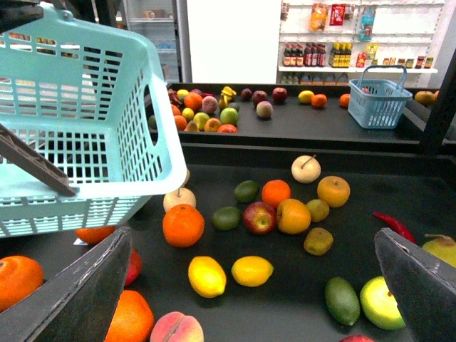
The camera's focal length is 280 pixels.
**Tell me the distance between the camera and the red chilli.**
~28.5 inches

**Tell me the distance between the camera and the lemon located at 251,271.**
~21.9 inches

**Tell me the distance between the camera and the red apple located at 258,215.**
~26.4 inches

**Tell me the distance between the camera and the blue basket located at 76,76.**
~18.2 inches

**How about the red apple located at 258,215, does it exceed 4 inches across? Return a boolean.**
false

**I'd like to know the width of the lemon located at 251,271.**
~3.2 inches

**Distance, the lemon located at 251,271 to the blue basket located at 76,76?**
~18.4 inches

